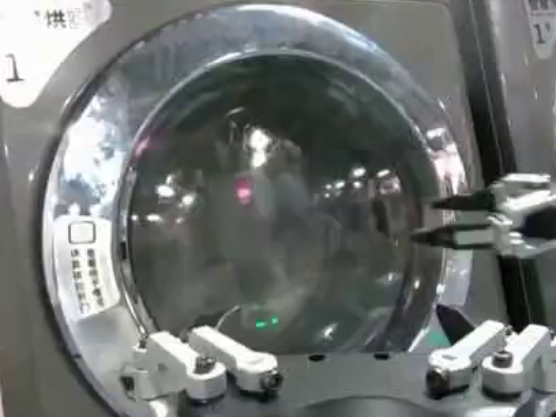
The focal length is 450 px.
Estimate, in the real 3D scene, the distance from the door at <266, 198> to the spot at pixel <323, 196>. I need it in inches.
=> about 3.2 in
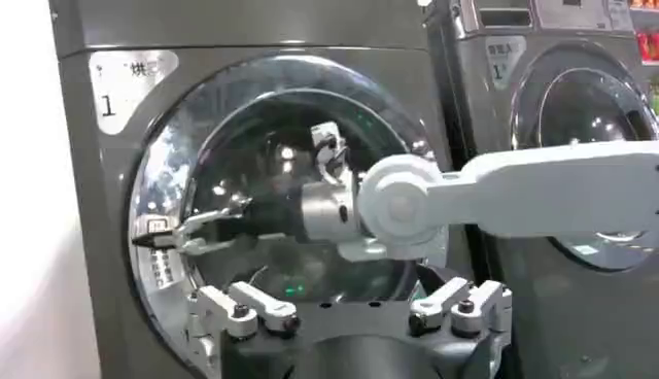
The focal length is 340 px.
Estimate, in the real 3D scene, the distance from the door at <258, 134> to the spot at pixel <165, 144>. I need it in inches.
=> about 5.9 in
